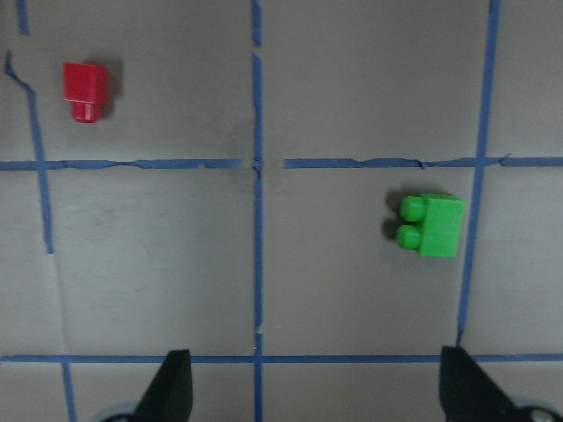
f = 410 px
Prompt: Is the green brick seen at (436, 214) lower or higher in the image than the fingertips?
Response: In the image, the green brick seen at (436, 214) appears higher than the fingertips.

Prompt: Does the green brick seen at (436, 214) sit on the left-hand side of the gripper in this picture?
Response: no

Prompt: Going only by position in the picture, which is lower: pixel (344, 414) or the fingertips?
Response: In the picture, pixel (344, 414) appears lower than the fingertips.

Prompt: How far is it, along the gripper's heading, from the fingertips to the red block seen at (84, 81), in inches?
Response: The red block seen at (84, 81): 10.0 in.

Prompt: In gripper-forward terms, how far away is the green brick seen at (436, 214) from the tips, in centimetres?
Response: 26.3 cm in the pointing direction.

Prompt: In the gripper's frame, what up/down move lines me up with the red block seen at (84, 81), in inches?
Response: It's 6.4 in up.

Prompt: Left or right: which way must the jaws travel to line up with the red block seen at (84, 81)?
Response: Going by the photo, left.

